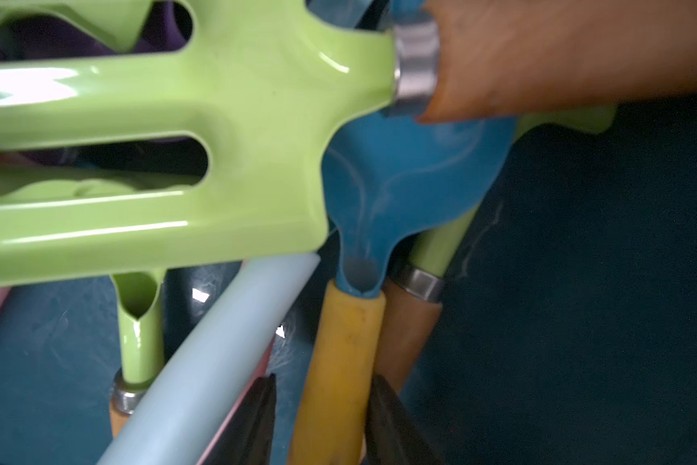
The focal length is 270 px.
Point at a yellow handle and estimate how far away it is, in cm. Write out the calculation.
Location: (346, 327)
Edge pixels: (306, 381), (369, 395)
Apparent span = √((369 − 306)² + (395 − 381)²) = 65 px
True span ≈ 1.9 cm
Depth = focal length × true span ÷ apparent span = 270 × 1.9 ÷ 65 = 7.9 cm
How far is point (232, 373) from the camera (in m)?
0.065
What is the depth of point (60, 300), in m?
0.109
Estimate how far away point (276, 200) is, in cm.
6.2
